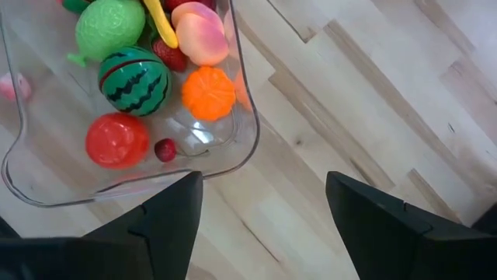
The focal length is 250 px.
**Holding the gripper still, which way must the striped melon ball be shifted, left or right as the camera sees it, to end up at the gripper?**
Right.

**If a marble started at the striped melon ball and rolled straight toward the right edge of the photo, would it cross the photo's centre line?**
Yes.

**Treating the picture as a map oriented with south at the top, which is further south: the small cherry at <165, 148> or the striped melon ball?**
The striped melon ball.

